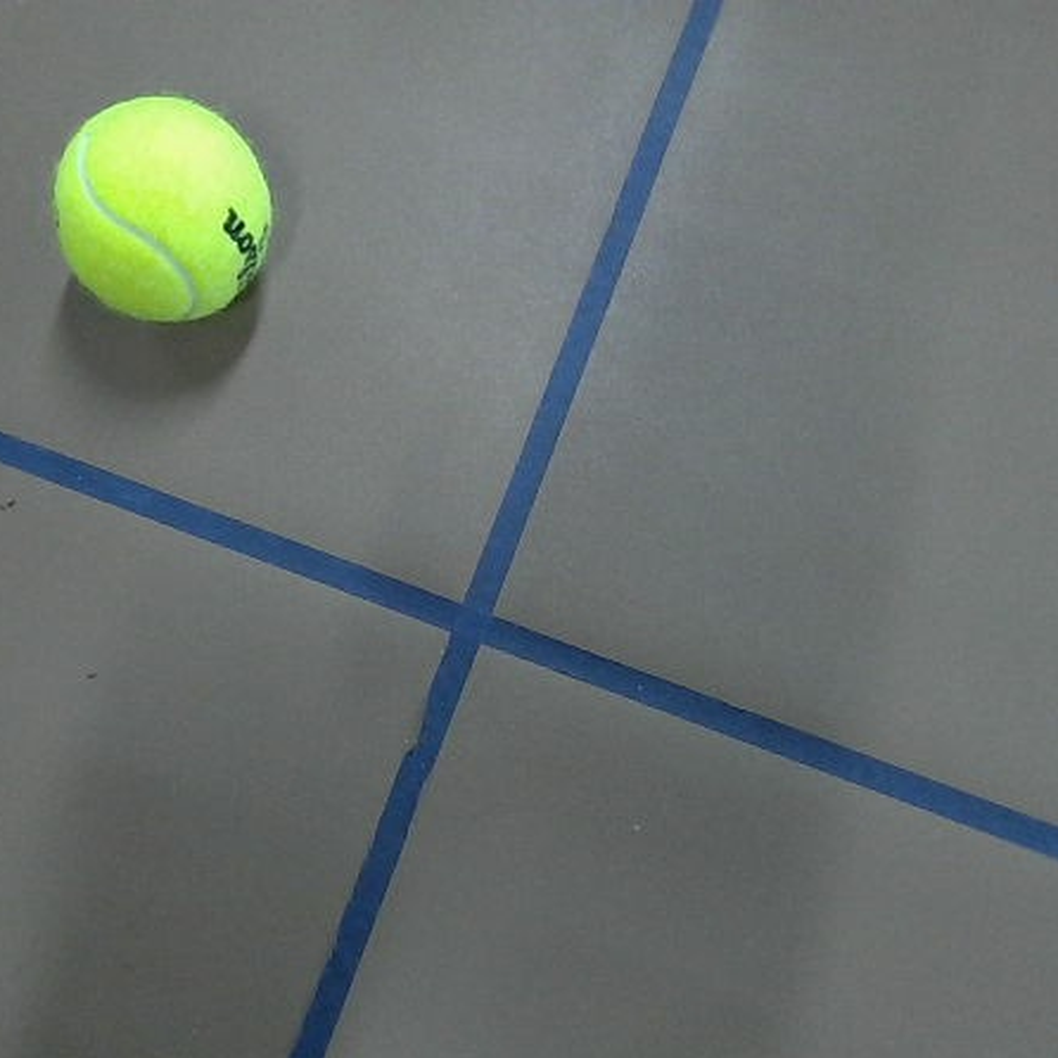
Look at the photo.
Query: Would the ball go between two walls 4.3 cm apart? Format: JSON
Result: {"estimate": false}
